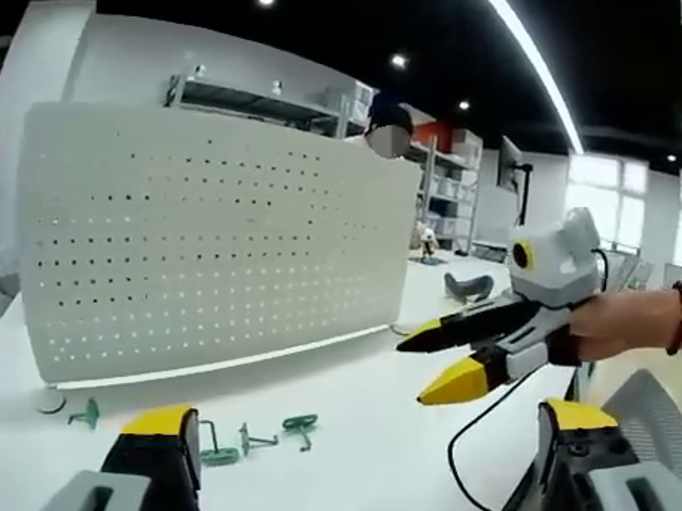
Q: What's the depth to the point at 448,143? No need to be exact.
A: 4.81 metres
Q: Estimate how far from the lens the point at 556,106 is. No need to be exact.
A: 2.85 metres
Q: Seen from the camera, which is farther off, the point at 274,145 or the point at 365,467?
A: The point at 274,145
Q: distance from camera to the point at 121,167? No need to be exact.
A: 0.31 metres
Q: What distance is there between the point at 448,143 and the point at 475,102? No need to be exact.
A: 0.87 metres
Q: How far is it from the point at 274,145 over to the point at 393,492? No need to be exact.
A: 0.47 metres
